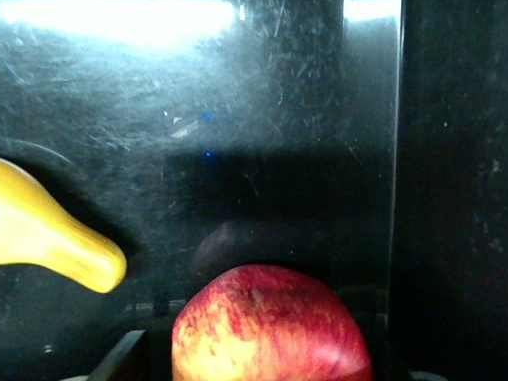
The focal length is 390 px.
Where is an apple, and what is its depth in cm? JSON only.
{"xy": [270, 353], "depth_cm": 11.7}
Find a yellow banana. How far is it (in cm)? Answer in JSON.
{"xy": [12, 221], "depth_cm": 12.8}
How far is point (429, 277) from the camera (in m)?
0.144
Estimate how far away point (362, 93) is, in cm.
15.6
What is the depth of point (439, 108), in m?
0.131
